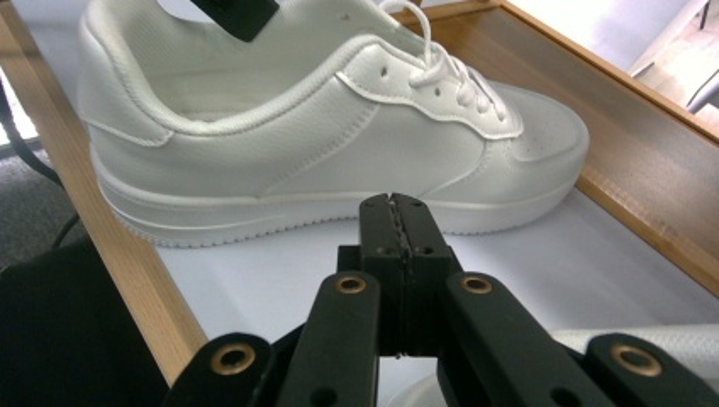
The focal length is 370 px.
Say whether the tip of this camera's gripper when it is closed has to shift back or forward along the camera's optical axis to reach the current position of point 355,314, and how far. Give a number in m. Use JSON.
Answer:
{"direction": "back", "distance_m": 0.048}

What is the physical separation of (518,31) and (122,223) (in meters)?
0.442

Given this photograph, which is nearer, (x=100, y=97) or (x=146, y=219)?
(x=100, y=97)

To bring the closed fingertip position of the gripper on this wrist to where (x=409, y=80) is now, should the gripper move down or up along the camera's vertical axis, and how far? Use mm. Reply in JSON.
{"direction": "up", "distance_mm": 56}

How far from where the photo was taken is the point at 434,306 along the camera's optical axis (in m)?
0.079

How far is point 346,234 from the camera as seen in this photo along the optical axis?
208 mm

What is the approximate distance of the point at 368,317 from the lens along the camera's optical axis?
63 millimetres

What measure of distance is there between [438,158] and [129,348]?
0.637 feet

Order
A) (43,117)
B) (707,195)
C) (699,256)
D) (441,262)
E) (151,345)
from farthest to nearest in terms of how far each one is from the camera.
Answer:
(707,195) > (699,256) > (43,117) > (151,345) > (441,262)

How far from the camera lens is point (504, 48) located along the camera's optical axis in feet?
1.282

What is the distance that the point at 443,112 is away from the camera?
16.1 centimetres

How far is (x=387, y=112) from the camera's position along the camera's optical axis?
150 mm

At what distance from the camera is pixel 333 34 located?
17.9 cm

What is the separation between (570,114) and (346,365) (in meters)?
0.232

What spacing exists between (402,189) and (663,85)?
2.455 metres

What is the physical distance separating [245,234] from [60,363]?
0.121 metres

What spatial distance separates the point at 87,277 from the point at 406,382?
19.5cm

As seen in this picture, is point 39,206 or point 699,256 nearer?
point 699,256

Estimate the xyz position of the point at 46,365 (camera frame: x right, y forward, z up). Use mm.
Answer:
(-162, 191, -85)

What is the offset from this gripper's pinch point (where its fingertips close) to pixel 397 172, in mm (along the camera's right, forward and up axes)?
(10, 66, 21)

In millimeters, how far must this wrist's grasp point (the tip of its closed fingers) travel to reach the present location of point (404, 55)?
74

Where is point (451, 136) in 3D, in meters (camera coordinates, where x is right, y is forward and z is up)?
(0.043, 0.170, 0.031)

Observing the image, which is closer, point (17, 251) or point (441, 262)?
point (441, 262)

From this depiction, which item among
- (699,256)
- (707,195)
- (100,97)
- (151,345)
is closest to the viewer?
(100,97)

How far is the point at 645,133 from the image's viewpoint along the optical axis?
13.57 inches

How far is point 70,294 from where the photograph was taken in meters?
0.214

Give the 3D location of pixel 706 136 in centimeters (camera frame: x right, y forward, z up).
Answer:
(34.8, 36.7, 6.6)
